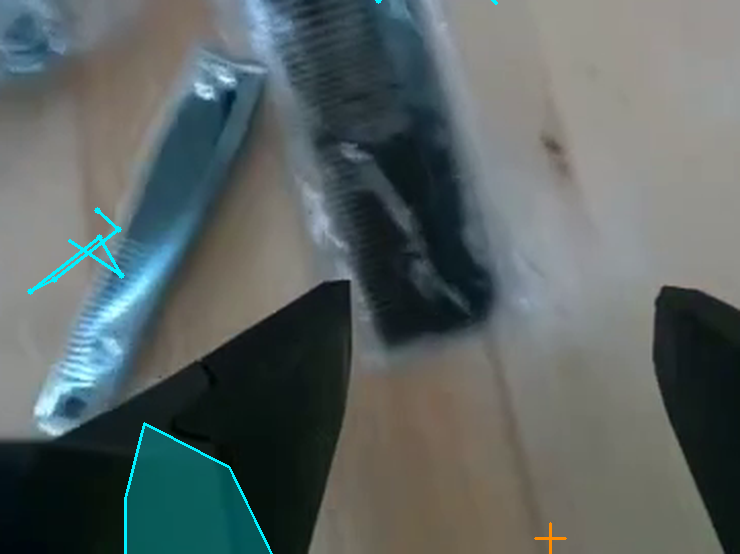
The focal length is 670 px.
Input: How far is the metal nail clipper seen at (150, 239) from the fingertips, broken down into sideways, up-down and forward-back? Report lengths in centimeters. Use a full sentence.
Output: The three-part move needed to put the fingertips on the metal nail clipper seen at (150, 239) is 6.8 centimetres left, 0.0 centimetres up and 2.6 centimetres forward.
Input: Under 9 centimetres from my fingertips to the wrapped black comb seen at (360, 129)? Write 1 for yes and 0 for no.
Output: 1
